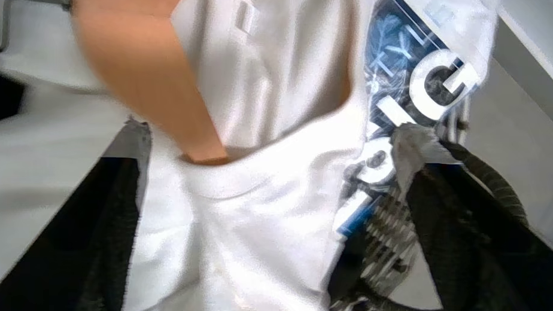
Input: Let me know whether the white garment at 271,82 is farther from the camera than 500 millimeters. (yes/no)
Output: No.
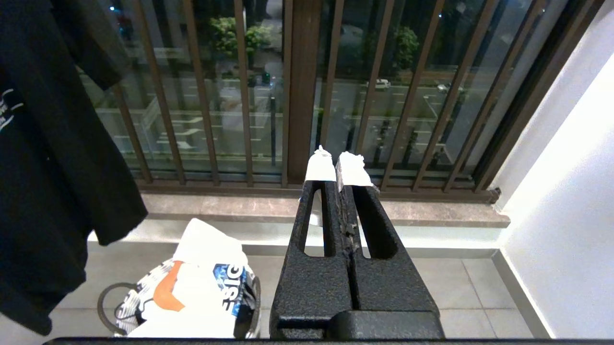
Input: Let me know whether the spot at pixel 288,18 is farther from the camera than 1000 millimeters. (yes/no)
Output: No.
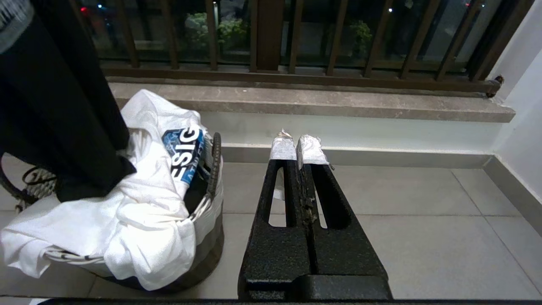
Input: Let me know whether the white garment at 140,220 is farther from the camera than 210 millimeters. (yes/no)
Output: Yes.
